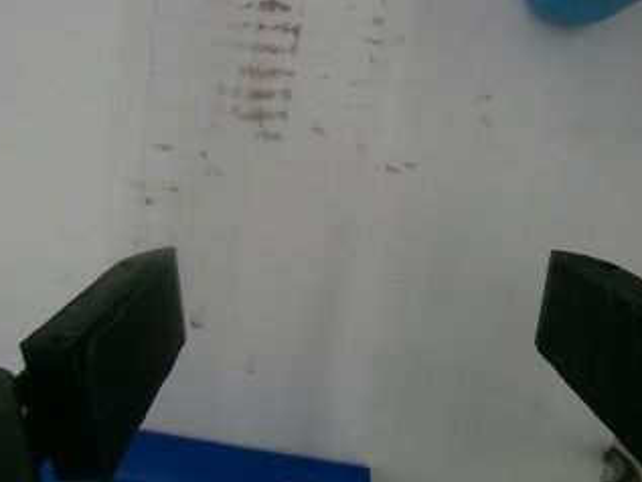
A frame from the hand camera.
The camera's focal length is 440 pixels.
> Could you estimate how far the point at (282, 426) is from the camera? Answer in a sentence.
The point at (282, 426) appears at a camera distance of 26.8 centimetres.
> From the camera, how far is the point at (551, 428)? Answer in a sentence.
In camera coordinates, the point at (551, 428) has a depth of 26.2 centimetres.
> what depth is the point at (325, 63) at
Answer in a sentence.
The point at (325, 63) appears at a camera distance of 23.0 centimetres.
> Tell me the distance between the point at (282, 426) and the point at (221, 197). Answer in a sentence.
The distance from the point at (282, 426) to the point at (221, 197) is 14.3 centimetres.
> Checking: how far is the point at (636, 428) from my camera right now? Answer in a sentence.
From where the picture was taken, the point at (636, 428) is about 6.8 centimetres away.
